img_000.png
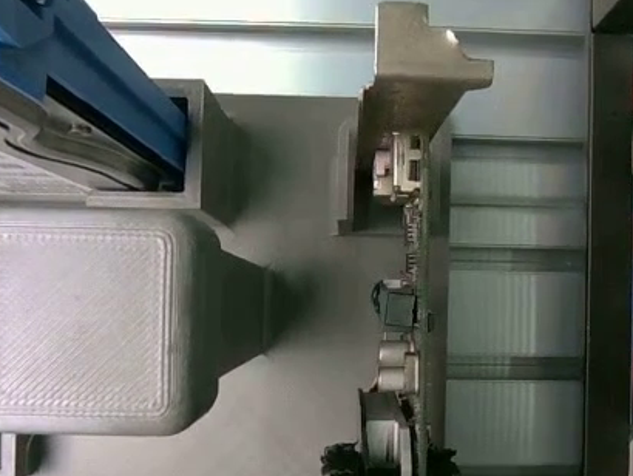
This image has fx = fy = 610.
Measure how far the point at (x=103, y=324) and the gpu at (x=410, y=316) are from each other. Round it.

8 cm

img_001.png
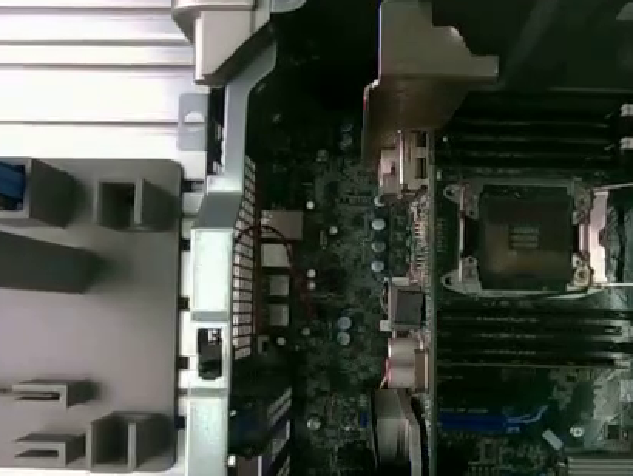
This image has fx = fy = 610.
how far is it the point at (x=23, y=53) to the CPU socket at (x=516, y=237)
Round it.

36 cm

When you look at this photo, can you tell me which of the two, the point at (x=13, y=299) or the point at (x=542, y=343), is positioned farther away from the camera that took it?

the point at (x=13, y=299)

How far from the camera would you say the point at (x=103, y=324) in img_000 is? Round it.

7 cm

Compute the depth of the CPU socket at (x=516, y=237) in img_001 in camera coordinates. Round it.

37 cm

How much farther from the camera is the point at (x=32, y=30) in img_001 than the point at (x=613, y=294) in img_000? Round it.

25 cm

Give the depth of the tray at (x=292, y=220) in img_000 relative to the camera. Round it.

22 cm

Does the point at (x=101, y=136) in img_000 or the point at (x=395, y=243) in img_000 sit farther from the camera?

the point at (x=395, y=243) in img_000

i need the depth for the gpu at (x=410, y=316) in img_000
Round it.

14 cm

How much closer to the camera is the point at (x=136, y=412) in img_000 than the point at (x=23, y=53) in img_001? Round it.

38 cm

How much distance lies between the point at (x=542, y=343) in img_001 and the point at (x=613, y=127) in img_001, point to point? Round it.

14 cm

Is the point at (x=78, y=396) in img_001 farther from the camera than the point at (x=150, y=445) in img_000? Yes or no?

yes

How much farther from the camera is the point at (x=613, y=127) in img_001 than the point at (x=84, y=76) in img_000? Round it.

25 cm

